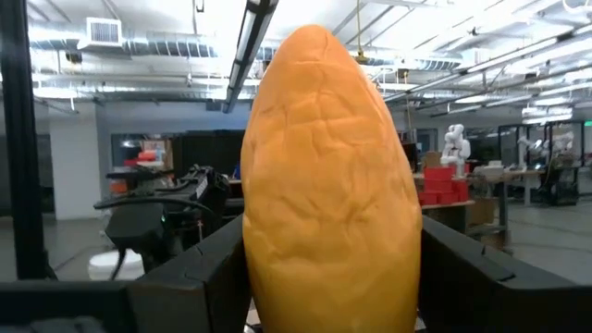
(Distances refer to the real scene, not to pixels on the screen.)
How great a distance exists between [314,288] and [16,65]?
77.4cm

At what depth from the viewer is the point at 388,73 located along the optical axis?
492.1cm

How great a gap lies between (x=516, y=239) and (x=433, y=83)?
2638 mm

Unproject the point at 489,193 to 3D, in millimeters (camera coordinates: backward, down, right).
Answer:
(-3412, 292, 2211)

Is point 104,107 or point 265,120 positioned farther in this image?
point 104,107

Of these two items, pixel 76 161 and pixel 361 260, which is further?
pixel 76 161

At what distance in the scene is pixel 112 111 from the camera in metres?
4.95

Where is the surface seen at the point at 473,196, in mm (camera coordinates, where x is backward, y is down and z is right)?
(-3313, 314, 1958)

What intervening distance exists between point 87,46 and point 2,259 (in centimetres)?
262.4

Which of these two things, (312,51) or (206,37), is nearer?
(312,51)

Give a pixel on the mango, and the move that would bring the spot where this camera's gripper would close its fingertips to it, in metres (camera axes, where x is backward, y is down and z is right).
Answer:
[329,185], offset (0.038, -0.014, -0.003)

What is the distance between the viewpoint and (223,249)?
0.07 m

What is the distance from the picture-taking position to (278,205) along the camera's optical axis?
0.243 ft

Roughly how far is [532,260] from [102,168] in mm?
6068

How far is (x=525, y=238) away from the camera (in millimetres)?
3710

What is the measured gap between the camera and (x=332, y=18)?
144.73 inches

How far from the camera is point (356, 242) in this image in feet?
0.23

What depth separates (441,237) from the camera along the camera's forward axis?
79 millimetres
